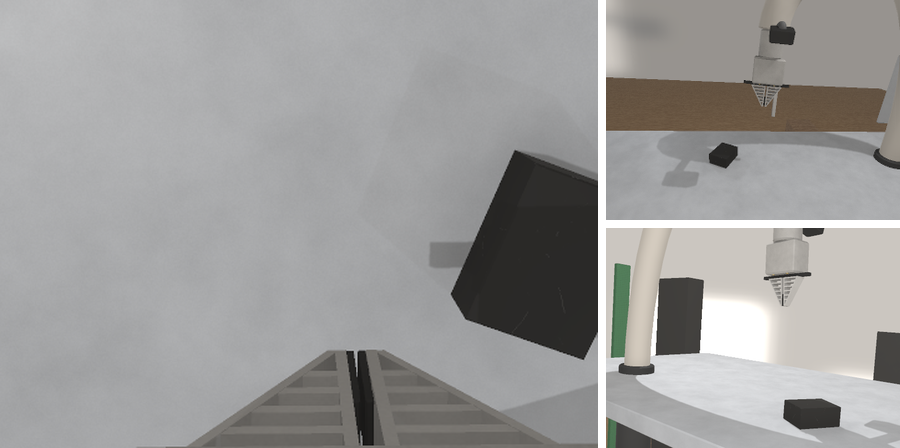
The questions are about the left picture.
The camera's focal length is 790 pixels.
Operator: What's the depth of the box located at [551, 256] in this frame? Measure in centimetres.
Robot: about 32.5 cm
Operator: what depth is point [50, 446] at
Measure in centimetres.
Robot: about 37.9 cm
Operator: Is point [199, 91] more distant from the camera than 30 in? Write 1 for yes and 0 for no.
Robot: 0
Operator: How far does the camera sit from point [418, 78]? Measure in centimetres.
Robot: about 33.7 cm
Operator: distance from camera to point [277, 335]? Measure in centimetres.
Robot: about 36.6 cm
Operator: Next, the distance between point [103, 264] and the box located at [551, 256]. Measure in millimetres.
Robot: about 195 mm
